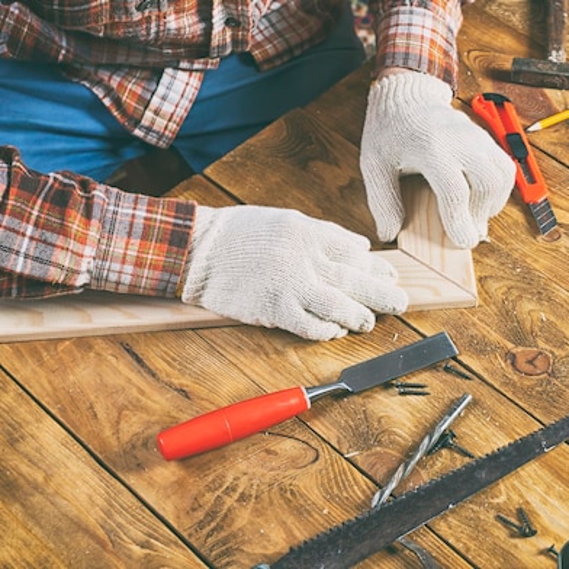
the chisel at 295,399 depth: 1.10 metres
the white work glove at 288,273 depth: 1.15 metres
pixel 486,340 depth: 1.17 metres
